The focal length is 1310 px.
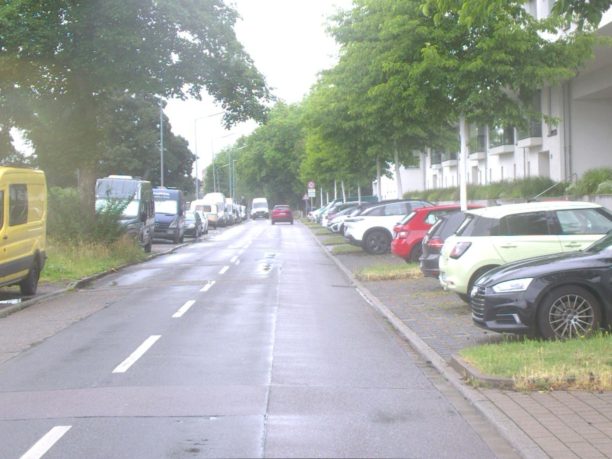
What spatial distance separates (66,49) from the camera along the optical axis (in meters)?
35.3

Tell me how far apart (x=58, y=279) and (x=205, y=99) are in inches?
469

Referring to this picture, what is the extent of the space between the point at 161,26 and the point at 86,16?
2200 millimetres

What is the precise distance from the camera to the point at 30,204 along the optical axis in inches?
935

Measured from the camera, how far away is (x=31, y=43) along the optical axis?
114ft

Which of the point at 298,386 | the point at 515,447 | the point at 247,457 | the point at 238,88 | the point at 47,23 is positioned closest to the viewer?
the point at 247,457

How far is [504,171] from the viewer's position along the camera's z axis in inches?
3047

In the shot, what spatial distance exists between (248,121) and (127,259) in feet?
21.4

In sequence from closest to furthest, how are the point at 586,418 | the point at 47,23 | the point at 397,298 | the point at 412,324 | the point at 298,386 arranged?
the point at 586,418 < the point at 298,386 < the point at 412,324 < the point at 397,298 < the point at 47,23

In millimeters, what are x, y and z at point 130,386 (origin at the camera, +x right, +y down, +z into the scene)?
(-1527, 1359, 11386)

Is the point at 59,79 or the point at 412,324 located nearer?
the point at 412,324

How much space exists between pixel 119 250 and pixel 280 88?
659cm

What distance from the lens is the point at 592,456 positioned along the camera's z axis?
8217mm

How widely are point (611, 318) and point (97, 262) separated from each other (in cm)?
2268

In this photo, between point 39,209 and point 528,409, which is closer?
point 528,409

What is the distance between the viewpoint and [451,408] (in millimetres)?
10319

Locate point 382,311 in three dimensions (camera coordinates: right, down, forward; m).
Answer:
(1.21, 1.28, 20.74)

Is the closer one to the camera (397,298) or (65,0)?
(397,298)

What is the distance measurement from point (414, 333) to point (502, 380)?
18.4 ft

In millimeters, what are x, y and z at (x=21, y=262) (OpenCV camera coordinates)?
(-5034, 580, 23194)

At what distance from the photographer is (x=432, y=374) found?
1287 cm

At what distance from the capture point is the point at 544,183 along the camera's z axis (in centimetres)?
5529

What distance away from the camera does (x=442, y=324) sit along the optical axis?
17.8 m
